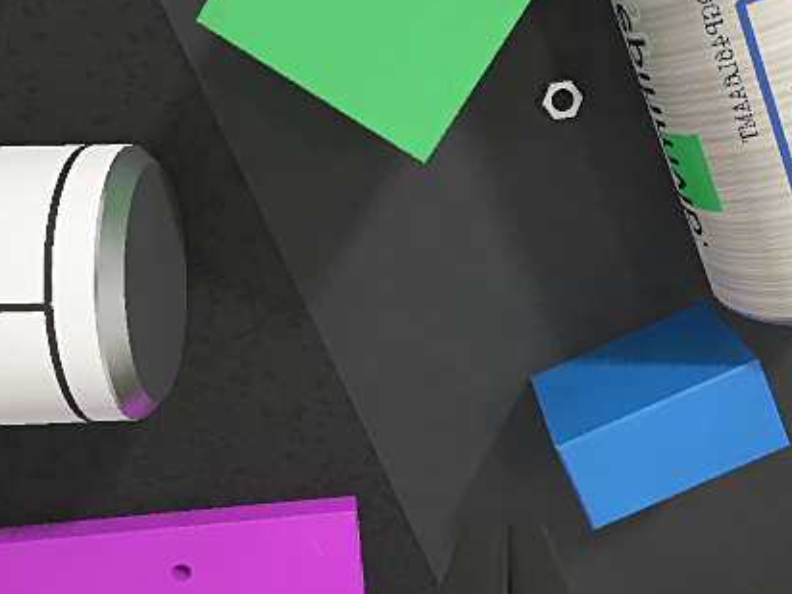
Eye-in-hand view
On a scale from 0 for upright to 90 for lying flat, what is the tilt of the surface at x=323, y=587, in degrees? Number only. 90
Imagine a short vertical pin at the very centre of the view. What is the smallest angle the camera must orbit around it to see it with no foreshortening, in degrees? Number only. 70
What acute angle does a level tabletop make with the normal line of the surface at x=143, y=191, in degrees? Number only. 0
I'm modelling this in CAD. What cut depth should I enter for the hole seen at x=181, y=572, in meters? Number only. 0.006
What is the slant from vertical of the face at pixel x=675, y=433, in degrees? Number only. 90
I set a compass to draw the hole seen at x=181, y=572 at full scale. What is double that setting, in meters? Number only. 0.006
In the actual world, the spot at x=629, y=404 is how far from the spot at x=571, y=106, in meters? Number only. 0.081
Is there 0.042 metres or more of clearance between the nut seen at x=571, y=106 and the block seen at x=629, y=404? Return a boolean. True
